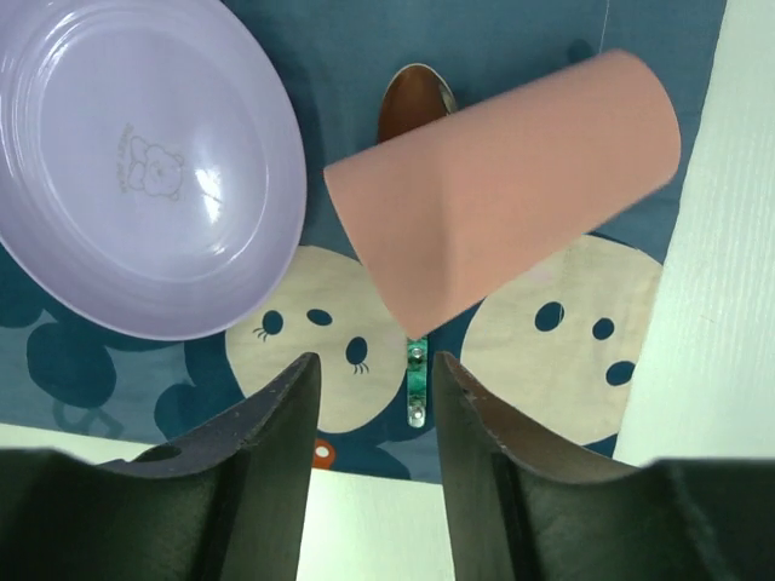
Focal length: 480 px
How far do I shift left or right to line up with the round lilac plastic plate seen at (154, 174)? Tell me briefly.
0.131 m to the left.
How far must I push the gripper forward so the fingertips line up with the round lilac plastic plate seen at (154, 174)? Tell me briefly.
Around 0.149 m forward.
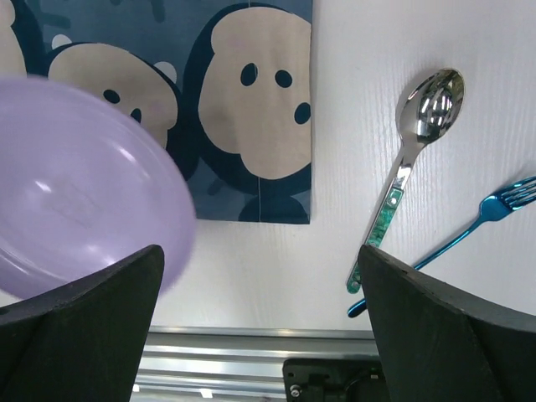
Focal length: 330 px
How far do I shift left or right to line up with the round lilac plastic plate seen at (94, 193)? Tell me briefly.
0.137 m to the left.
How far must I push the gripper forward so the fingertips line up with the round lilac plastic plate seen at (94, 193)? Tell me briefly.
Around 0.097 m forward.
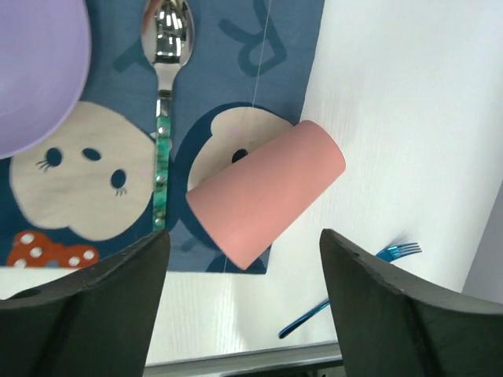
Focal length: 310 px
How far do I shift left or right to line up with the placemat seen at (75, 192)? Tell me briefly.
0.160 m to the left.
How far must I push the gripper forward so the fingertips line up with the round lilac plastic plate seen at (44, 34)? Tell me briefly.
Around 0.164 m forward.
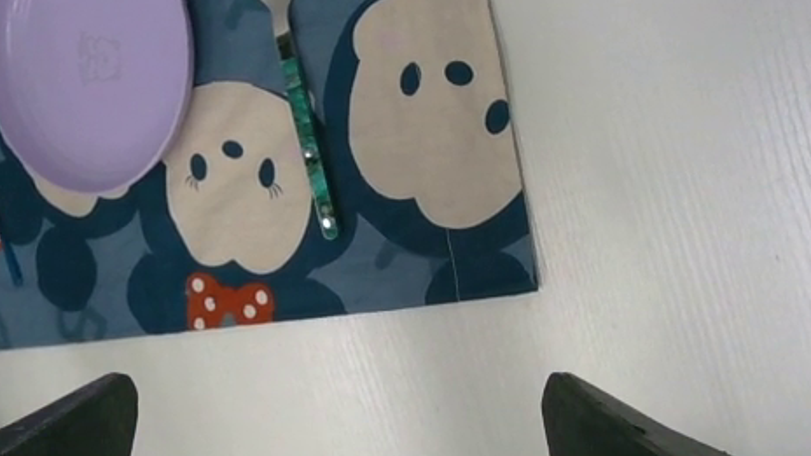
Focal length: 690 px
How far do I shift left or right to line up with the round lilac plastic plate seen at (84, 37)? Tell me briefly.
0.193 m to the left.
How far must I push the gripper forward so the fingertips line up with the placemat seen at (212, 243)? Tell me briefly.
Around 0.261 m forward.
